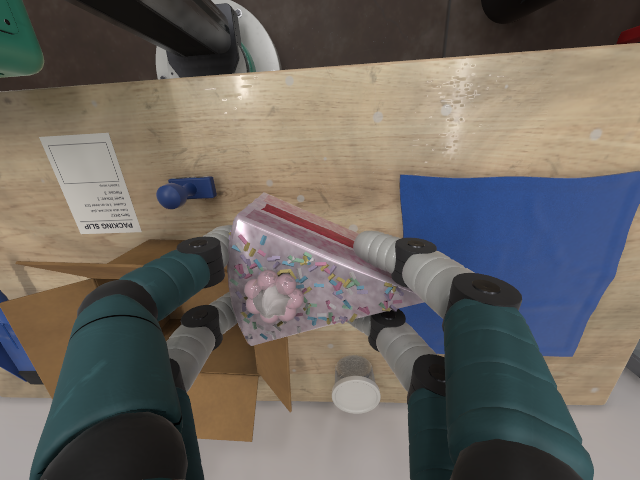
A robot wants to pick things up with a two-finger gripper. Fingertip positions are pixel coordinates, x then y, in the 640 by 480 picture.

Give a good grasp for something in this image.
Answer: [[174, 172], [183, 211]]

